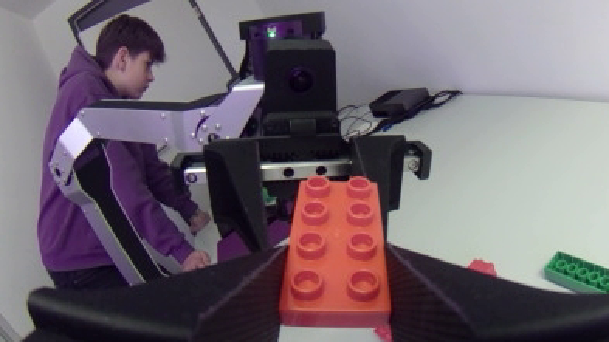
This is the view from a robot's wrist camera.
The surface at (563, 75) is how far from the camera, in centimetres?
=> roughly 61.5 cm
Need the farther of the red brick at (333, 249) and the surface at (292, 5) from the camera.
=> the surface at (292, 5)
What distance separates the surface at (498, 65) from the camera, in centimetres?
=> roughly 80.0 cm
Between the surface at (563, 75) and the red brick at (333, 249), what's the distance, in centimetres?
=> roughly 79.5 cm
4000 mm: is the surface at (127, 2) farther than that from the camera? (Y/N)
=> N
